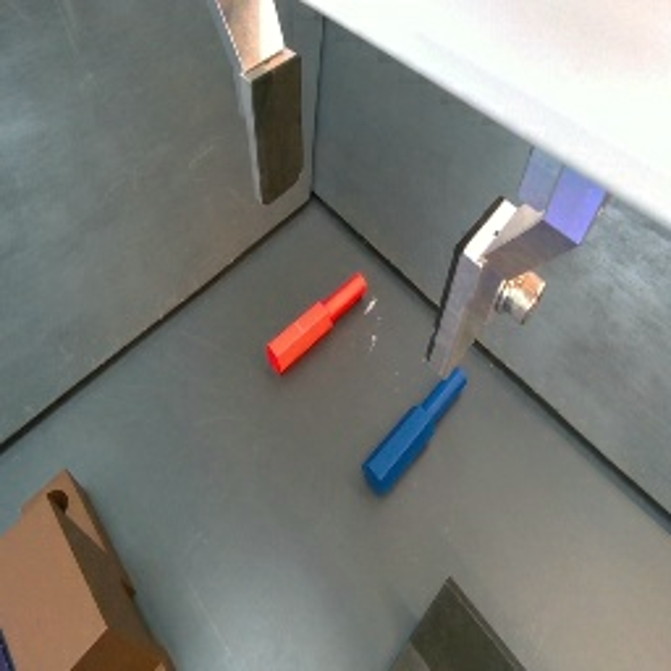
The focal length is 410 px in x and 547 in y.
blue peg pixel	(412, 431)
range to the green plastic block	no green plastic block visible
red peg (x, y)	(321, 326)
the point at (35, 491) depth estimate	29.2 cm
